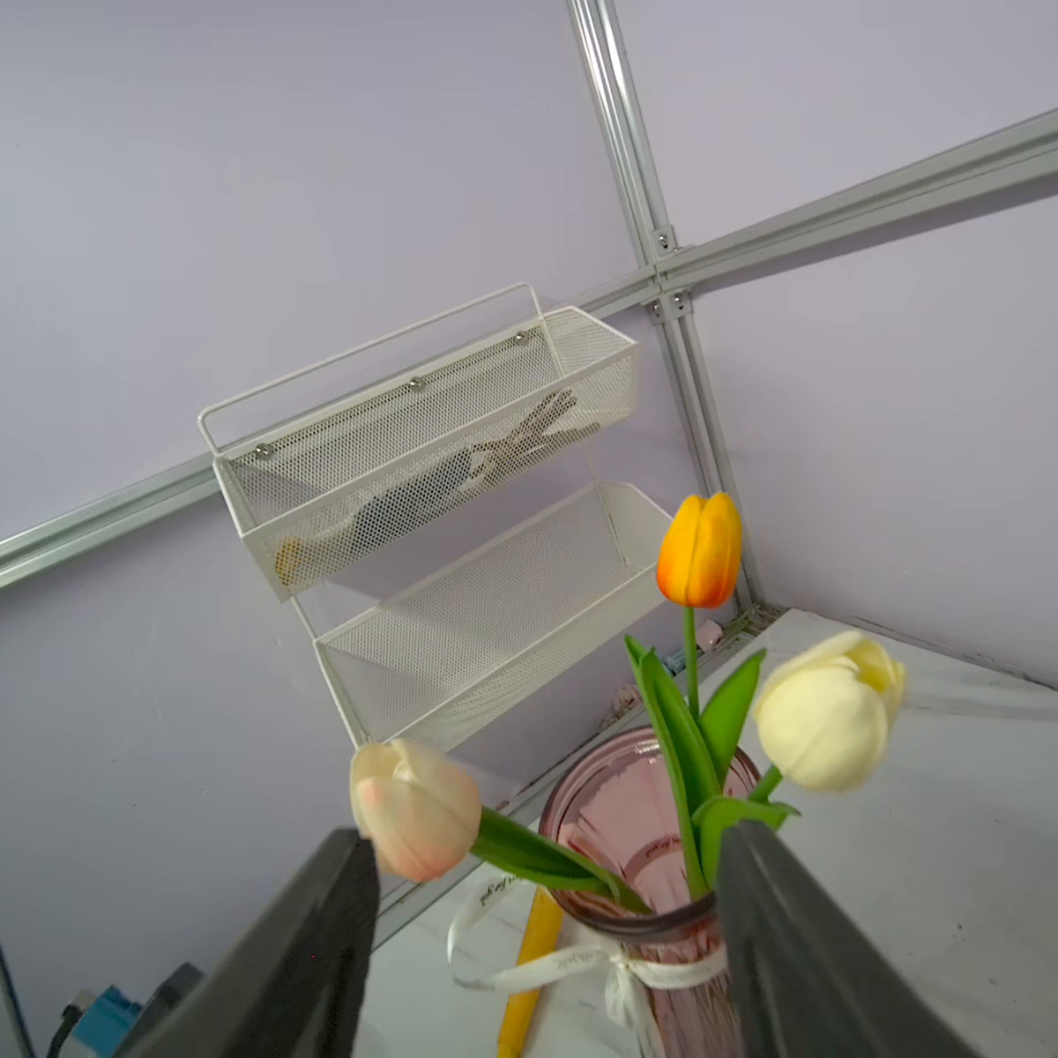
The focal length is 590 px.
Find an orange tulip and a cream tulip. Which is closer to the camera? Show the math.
Orange tulip: at (701, 545), depth ≈ 23.2 cm
Cream tulip: at (413, 791), depth ≈ 18.4 cm
Compare the depths: 18.4 < 23.2
Closer: cream tulip
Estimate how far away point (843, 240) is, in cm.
48.5
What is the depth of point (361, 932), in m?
0.09
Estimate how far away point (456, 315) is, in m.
0.57
